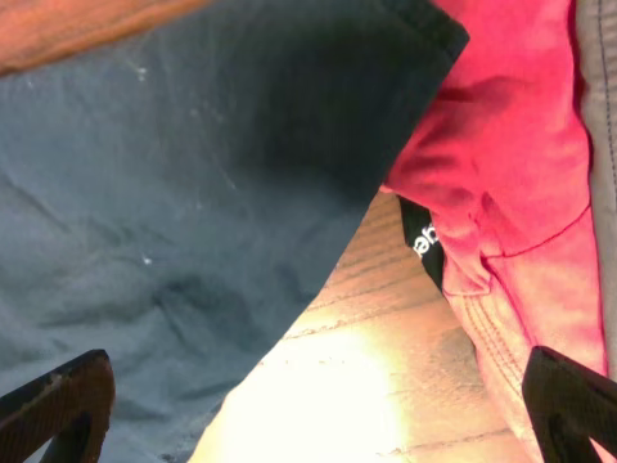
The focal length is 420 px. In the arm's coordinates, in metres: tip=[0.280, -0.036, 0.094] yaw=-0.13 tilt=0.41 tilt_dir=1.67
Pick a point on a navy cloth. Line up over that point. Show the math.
Navy cloth: pixel (145, 179)
Spot straight below the gripper: (337, 295)
Offset right in the image ≈ -0.095 m
Offset up in the image ≈ 0.055 m
Image right, in the arm's axes = (cos(yaw), sin(yaw)) = (cos(-0.13), sin(-0.13)) = (0.992, -0.130)
Image up, in the arm's axes = (-sin(yaw), cos(yaw)) = (0.130, 0.992)
Move = offset right × image right + offset up × image up = -0.095 × (0.992, -0.130) + 0.055 × (0.130, 0.992) = (-0.087, 0.067) m
New position = tip + move = (0.280, -0.036) + (-0.087, 0.067) = (0.193, 0.031) m
Length of the move = √((-0.087)² + 0.067²) = 0.110 m
Lined up before the move (within 0.02 m)? 0.110 ≥ 0.02, so no
